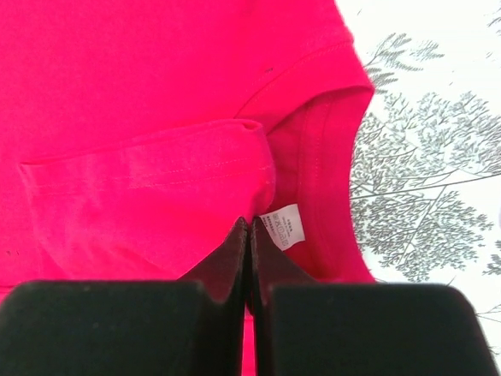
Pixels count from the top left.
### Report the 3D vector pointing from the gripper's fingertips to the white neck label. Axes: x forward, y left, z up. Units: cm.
(3.9, -1.9, -0.6)

